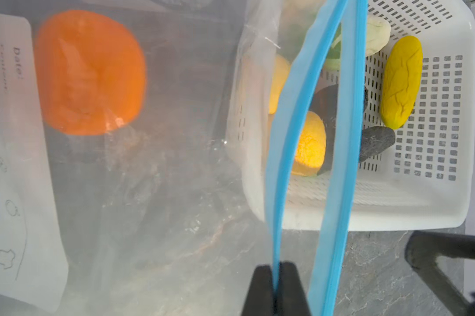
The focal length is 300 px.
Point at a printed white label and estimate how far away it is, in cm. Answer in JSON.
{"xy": [24, 262], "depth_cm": 19.8}
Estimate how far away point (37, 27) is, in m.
0.20
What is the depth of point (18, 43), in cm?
19.8
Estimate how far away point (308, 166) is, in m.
0.28
